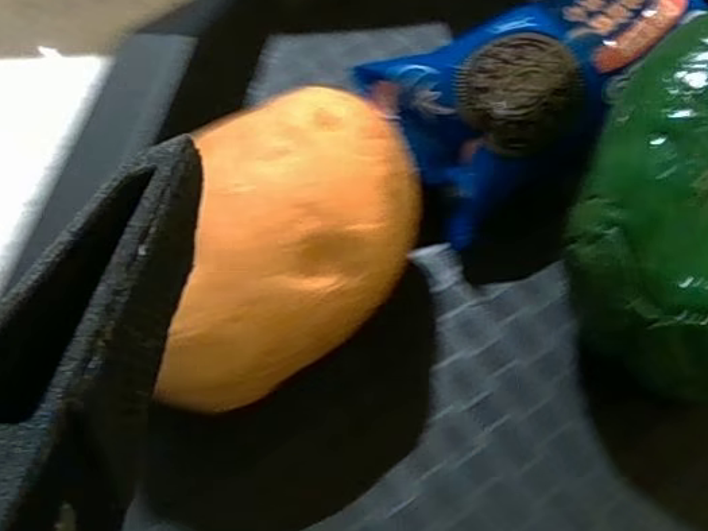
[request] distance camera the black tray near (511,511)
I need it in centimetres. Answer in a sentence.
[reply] Measured from the camera, the black tray near (511,511) is 21.2 cm away.
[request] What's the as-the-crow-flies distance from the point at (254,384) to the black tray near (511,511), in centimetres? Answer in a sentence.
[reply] Measured in 3D, the distance from the point at (254,384) to the black tray near (511,511) is 6.9 cm.
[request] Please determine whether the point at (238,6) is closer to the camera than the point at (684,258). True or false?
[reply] False.
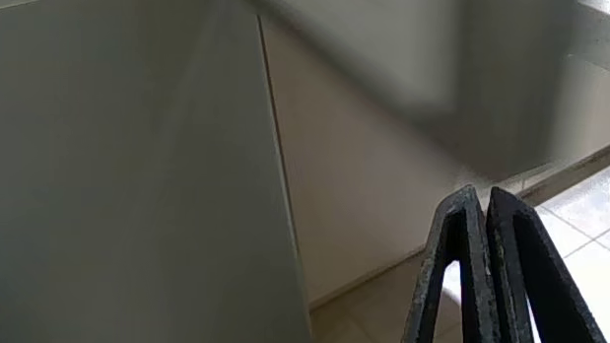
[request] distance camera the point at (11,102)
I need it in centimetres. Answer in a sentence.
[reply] Measured from the camera, the point at (11,102) is 78.8 cm away.
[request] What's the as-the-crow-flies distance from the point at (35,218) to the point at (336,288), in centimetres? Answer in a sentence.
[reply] Measured in 3D, the distance from the point at (35,218) to the point at (336,288) is 71.2 cm.
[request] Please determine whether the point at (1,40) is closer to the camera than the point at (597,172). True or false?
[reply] True.
